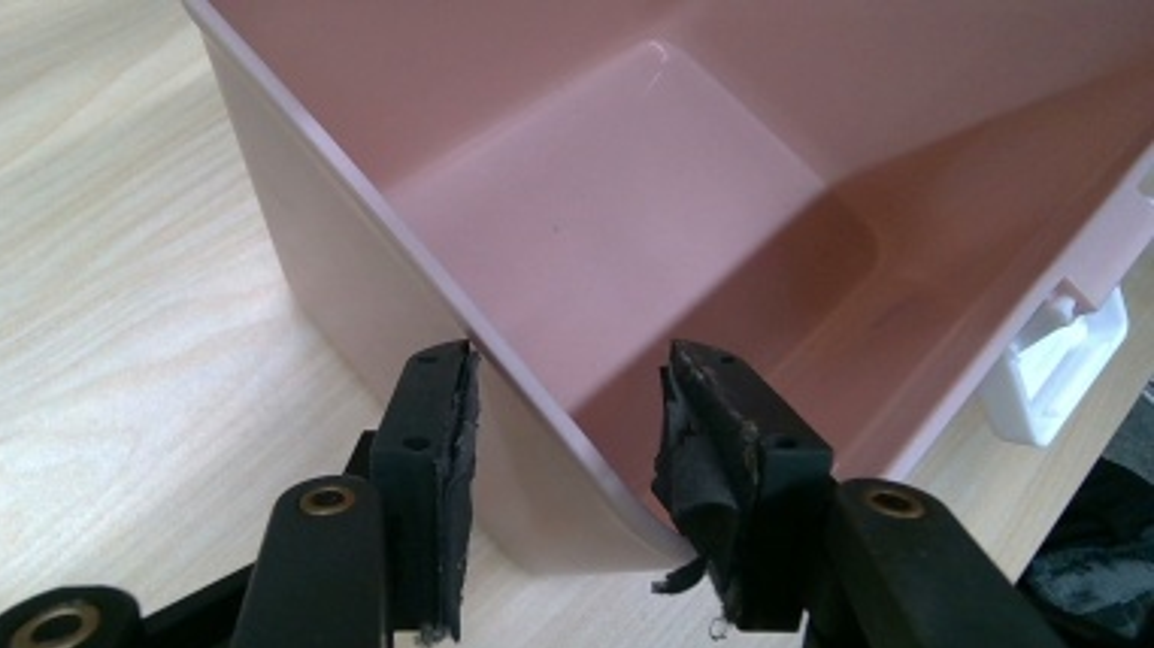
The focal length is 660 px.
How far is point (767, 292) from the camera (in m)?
0.258
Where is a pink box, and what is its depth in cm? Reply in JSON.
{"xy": [807, 183], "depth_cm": 28.1}
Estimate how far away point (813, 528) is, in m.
0.073
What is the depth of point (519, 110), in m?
0.267
